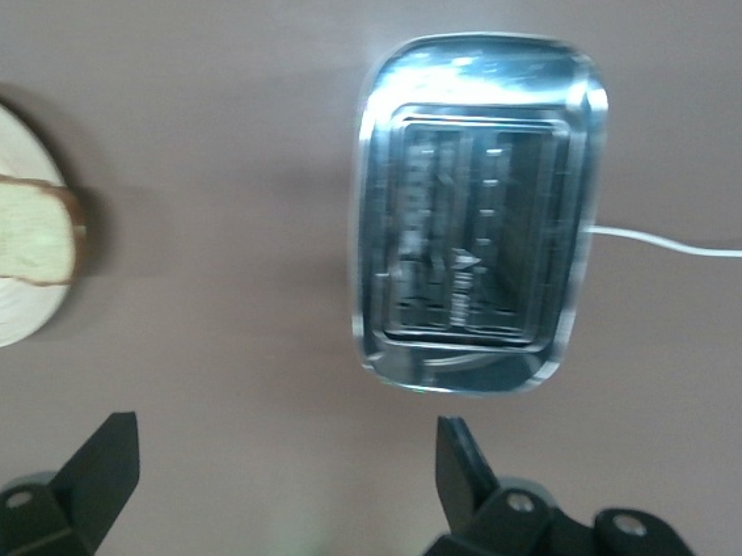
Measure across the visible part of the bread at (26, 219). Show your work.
Actual size ≈ 11.3 cm
Endpoints: (26, 178), (26, 282)
Size in the image = 282 - 178 = 104 px
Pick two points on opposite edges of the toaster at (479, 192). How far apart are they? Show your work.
Actual size ≈ 23.1 cm
Endpoints: (392, 54), (569, 334)
Size in the image = √((569 - 392)² + (334 - 54)²) = 331 px
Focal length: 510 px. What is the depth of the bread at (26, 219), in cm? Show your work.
Depth = focal length · actual size / size in the image = 510 · 11.3 / 104 = 55.4 cm
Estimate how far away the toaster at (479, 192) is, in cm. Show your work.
Depth = focal length · actual size / size in the image = 510 · 23.1 / 331 = 35.6 cm
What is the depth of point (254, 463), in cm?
63.1
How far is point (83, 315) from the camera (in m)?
0.603
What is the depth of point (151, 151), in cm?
53.9
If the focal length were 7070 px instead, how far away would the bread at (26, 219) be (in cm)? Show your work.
Depth = focal length · actual size / size in the image = 7070 · 11.3 / 104 = 768.2 cm
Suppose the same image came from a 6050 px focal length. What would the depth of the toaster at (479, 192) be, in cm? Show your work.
Depth = focal length · actual size / size in the image = 6050 · 23.1 / 331 = 422.2 cm
